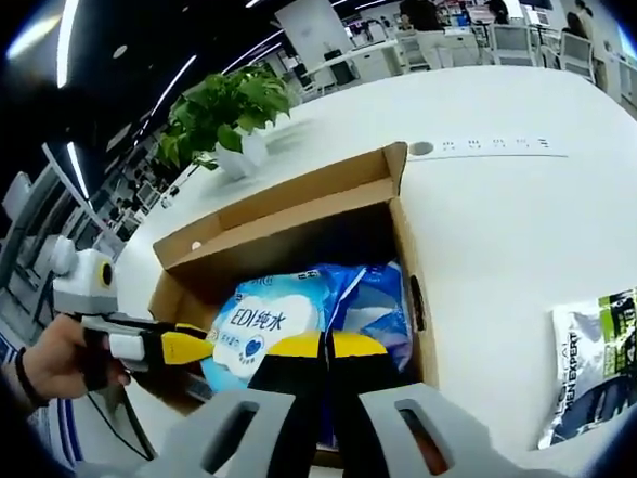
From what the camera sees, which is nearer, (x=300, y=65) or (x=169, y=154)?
(x=169, y=154)

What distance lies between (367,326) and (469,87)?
0.61 m

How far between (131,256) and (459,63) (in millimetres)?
3150

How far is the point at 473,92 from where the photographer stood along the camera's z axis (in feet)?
1.17

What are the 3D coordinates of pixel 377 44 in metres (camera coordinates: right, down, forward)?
(0.757, -2.556, 2.127)

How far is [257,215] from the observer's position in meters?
0.35

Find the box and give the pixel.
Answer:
[293,219]

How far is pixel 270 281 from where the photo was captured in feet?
0.59

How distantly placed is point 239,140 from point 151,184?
188.11 inches

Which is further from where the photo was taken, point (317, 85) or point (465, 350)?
point (317, 85)

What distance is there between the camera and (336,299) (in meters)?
0.12

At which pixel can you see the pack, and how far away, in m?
(265,322), 0.149 m

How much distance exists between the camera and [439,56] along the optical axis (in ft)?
5.03

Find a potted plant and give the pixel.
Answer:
(233, 111)

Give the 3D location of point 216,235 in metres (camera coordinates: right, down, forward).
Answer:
(-0.172, -0.005, 0.357)

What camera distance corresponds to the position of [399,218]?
0.13 m

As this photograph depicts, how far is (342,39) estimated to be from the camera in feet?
11.92

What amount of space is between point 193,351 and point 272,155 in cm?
54.1

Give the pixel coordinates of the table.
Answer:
(509, 224)

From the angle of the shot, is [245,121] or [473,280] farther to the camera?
[245,121]

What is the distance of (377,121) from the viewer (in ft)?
1.43
